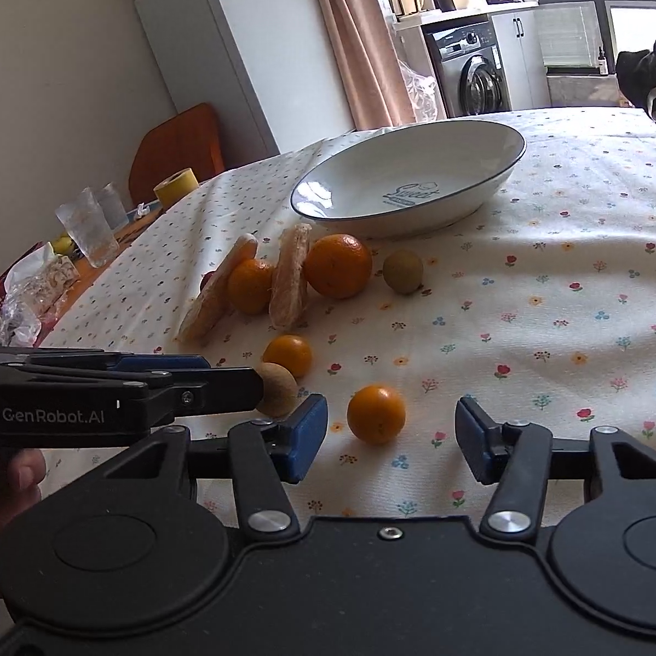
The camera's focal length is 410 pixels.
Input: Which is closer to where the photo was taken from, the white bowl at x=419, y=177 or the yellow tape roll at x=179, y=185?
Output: white bowl
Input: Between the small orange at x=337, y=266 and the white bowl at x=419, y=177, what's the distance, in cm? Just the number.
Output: 17.4
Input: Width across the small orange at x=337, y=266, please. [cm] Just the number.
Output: 4.1
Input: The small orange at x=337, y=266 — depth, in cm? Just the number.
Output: 24.6
